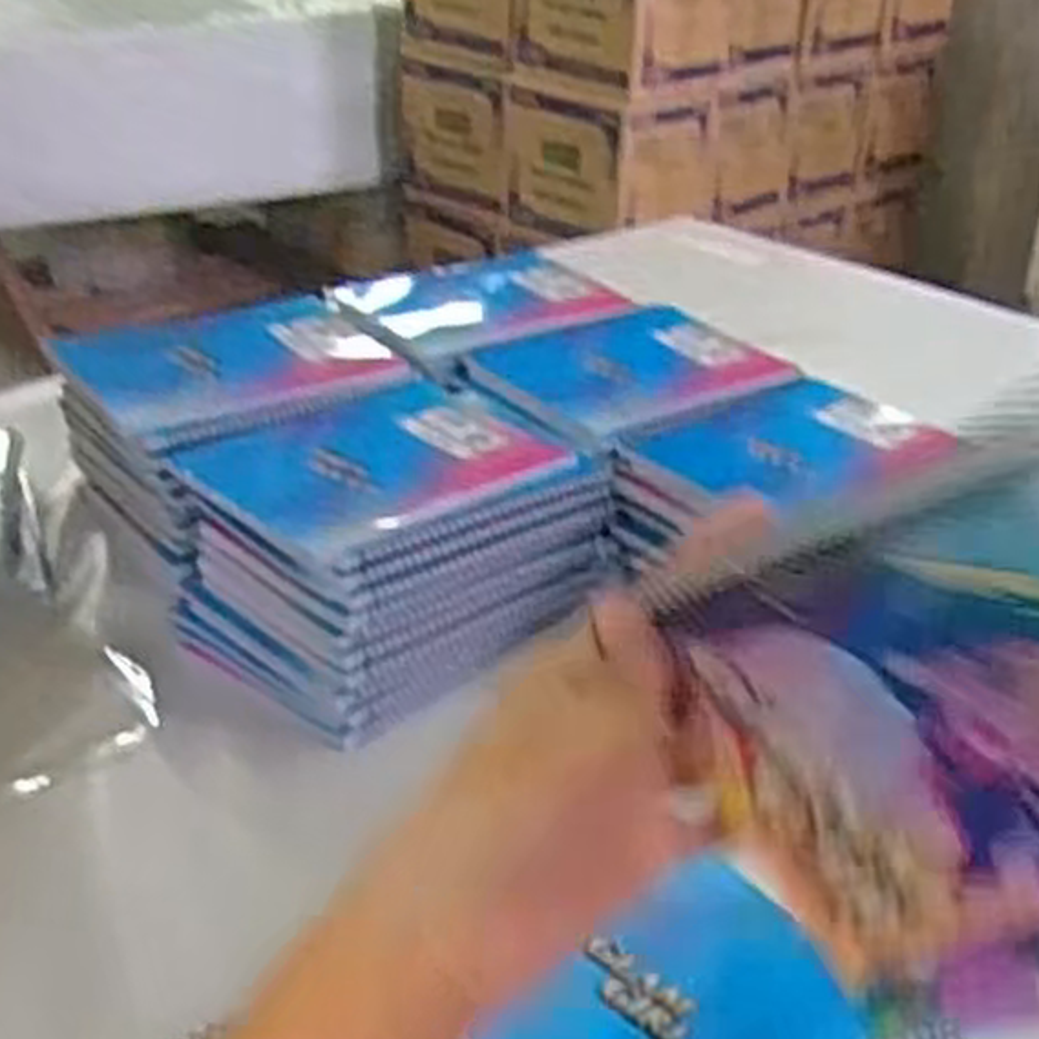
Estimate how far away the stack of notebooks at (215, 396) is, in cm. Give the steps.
Opposite edges: (93, 493), (329, 300)
Real size ≈ 21.0 cm
Apparent size = √((329 - 93)² + (493 - 300)²) = 305 px
Focal length ≈ 1380 px
Distance from the camera = focal length · real size / apparent size = 1380 · 21.0 / 305 = 95.0 cm
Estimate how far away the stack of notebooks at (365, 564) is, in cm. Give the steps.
Opposite edges: (191, 564), (609, 561)
Real size ≈ 26.0 cm
Apparent size = √((609 - 191)² + (564 - 561)²) = 418 px
Distance from the camera = focal length · real size / apparent size = 1380 · 26.0 / 418 = 85.8 cm
